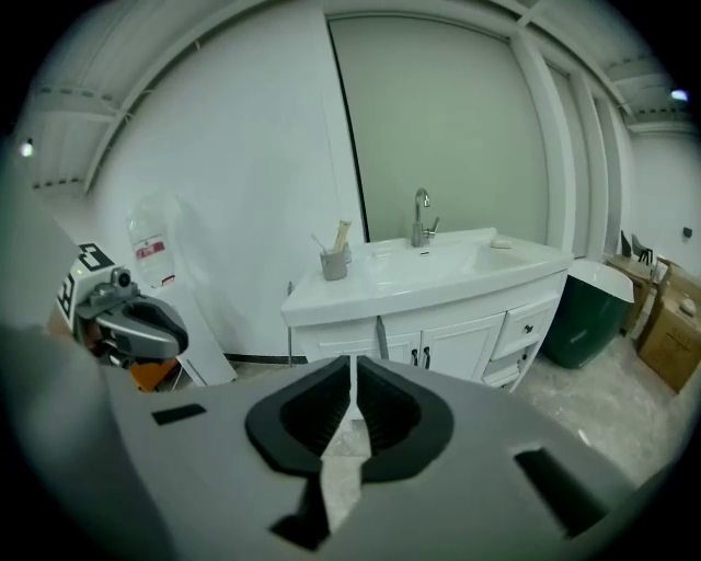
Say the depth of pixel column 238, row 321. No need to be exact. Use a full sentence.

From the lens, pixel column 238, row 321 is about 1.07 meters away.

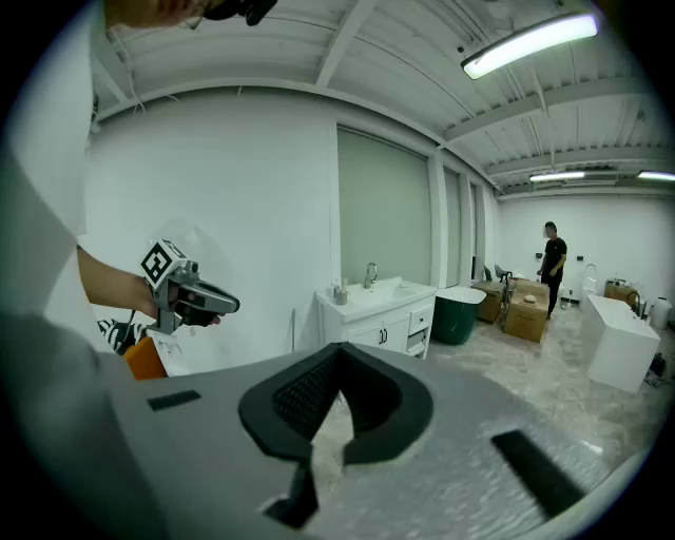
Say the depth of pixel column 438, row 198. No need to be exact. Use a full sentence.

From the lens, pixel column 438, row 198 is about 2.03 meters away.

